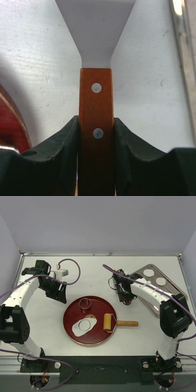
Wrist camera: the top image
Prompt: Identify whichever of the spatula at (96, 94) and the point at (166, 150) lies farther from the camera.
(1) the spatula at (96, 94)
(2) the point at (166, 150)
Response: 2

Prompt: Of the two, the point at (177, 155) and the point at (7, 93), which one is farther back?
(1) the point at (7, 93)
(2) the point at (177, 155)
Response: 1

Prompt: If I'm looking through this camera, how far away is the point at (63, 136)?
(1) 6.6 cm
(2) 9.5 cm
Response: 2

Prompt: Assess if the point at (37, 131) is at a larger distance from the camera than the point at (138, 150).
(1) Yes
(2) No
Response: 1

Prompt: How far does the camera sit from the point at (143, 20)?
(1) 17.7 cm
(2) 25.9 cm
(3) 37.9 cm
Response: 1

